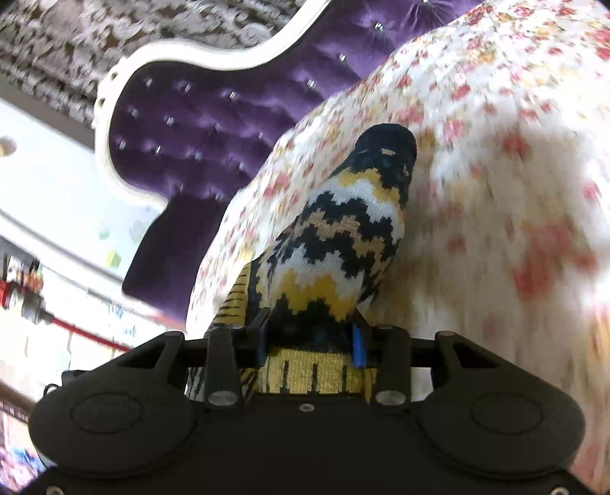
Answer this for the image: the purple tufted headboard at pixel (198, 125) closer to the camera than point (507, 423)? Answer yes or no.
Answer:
No.
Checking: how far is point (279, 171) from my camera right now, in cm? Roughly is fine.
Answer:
45
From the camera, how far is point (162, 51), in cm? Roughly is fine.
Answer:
49
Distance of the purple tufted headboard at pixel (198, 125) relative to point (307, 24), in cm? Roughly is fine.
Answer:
35
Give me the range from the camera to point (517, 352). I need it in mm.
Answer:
99
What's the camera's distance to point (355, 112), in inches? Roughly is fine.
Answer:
14
